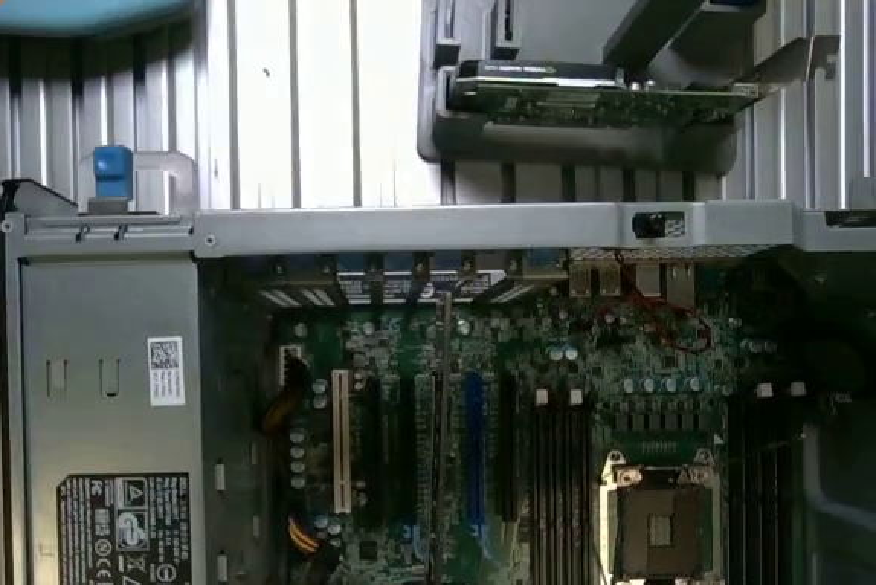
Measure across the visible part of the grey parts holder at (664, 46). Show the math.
True size ≈ 20.1 cm
Opposite edges: (420, 87), (782, 87)
Size in pixels = 782 − 420 = 362 px
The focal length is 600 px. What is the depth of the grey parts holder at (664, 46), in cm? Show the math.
Depth = focal length × true size ÷ size in pixels = 600 × 20.1 ÷ 362 = 33.3 cm
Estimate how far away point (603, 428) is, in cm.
37.6
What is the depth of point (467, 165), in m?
0.39
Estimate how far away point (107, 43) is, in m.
0.39
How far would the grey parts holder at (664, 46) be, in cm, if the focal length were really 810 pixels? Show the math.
Depth = focal length × true size ÷ size in pixels = 810 × 20.1 ÷ 362 = 45.0 cm
